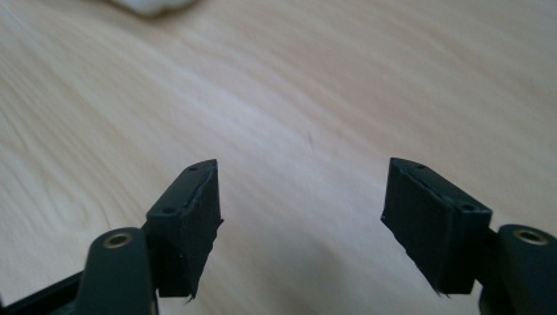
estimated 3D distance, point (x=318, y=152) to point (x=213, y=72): 3.3 inches
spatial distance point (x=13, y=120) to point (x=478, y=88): 11.0 inches
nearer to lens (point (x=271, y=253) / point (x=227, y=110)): Point (x=271, y=253)
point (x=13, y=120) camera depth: 6.0 inches
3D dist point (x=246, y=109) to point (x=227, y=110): 0.4 inches
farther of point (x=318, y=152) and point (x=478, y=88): Point (x=478, y=88)
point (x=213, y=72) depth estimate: 7.0 inches
